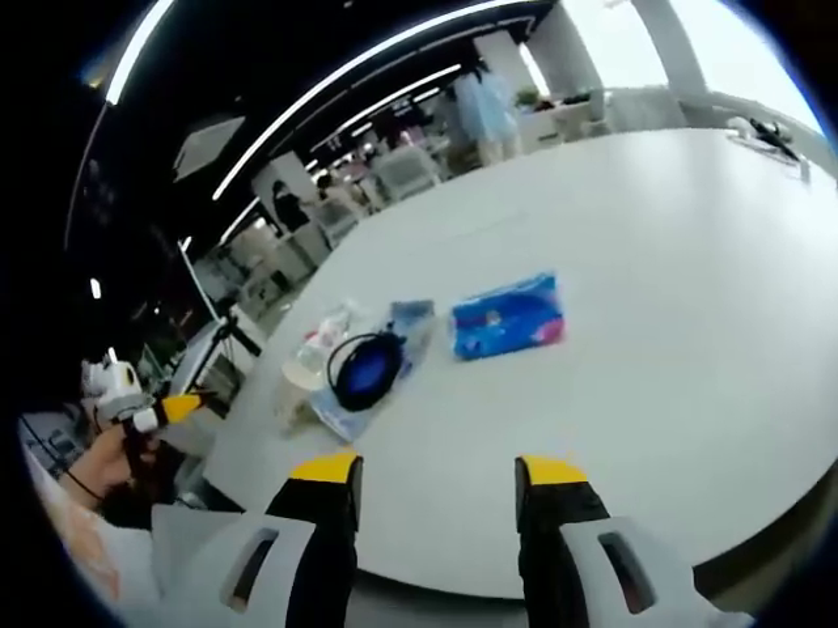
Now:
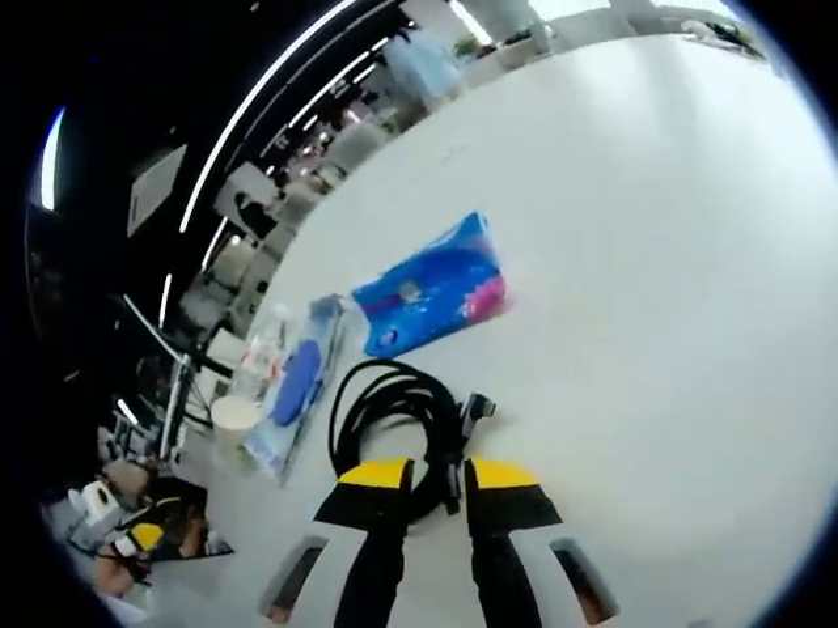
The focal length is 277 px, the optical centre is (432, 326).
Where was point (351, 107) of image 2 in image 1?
[408, 129]
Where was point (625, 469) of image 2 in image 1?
[625, 430]
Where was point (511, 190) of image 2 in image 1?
[568, 262]
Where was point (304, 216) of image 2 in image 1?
[341, 222]
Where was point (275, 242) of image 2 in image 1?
[301, 238]
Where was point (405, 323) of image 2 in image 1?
[487, 338]
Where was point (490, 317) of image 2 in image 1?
[550, 346]
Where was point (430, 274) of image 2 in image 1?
[511, 308]
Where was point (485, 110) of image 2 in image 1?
[547, 180]
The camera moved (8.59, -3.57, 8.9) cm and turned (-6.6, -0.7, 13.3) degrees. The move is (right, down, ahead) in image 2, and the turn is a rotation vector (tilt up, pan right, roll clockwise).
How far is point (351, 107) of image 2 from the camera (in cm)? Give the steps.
Same point in image 1: (408, 129)
Lens distortion: too large to triangulate
Estimated depth ≈ 228.1 cm
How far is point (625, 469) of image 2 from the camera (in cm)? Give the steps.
Same point in image 1: (625, 430)
Lens distortion: too large to triangulate
Estimated depth ≈ 8.6 cm
